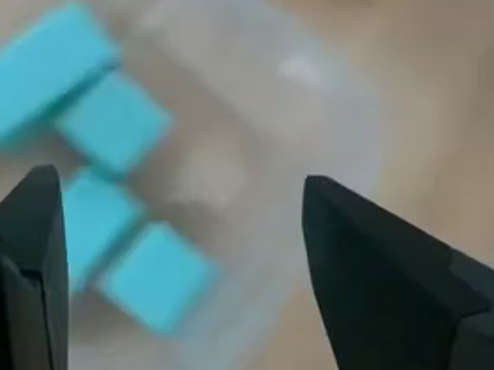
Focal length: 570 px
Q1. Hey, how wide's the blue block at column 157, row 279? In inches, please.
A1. approximately 1.2 in

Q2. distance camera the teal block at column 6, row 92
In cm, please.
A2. approximately 20.7 cm

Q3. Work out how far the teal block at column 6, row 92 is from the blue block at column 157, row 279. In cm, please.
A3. approximately 8.6 cm

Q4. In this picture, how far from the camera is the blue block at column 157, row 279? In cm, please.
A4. approximately 20.2 cm

